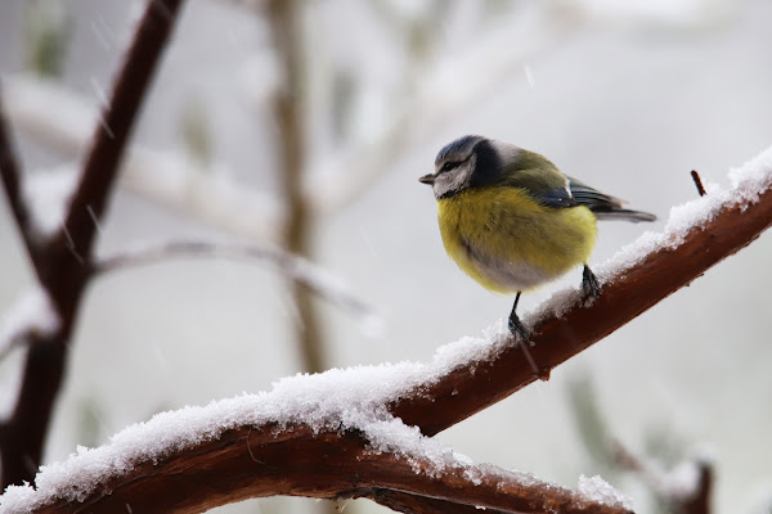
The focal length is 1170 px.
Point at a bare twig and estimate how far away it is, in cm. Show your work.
Position in the image: (243, 251)
Edges: (94, 264), (375, 315)
Size in the image = √((375 − 94)² + (315 − 264)²) = 286 px
True size ≈ 17.0 cm
Distance = focal length × true size ÷ size in the image = 1170 × 17.0 ÷ 286 = 69.5 cm
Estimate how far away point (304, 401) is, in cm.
58.7
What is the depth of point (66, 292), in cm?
65.8
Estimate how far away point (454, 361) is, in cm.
60.0
